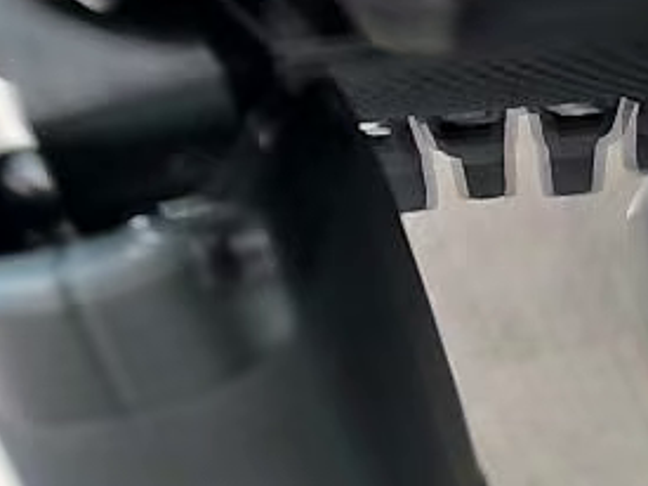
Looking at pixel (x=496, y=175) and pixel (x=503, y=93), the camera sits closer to pixel (x=503, y=93).
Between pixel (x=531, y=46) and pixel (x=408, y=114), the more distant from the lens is pixel (x=408, y=114).
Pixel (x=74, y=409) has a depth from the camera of 0.050m.
